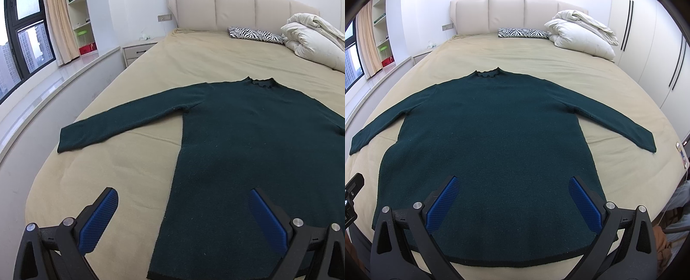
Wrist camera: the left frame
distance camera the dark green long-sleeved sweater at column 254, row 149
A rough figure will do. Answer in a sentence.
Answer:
Measured from the camera, the dark green long-sleeved sweater at column 254, row 149 is 10 inches away.
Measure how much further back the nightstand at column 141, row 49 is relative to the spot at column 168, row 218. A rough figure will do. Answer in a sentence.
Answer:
The depth of the nightstand at column 141, row 49 exceeds that of the spot at column 168, row 218 by 60 inches.
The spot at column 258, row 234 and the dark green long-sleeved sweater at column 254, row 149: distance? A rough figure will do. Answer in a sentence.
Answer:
The straight-line distance between the spot at column 258, row 234 and the dark green long-sleeved sweater at column 254, row 149 is 6 inches.
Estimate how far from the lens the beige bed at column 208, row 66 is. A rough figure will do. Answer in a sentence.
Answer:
The estimated depth of the beige bed at column 208, row 66 from the camera is 24 inches.
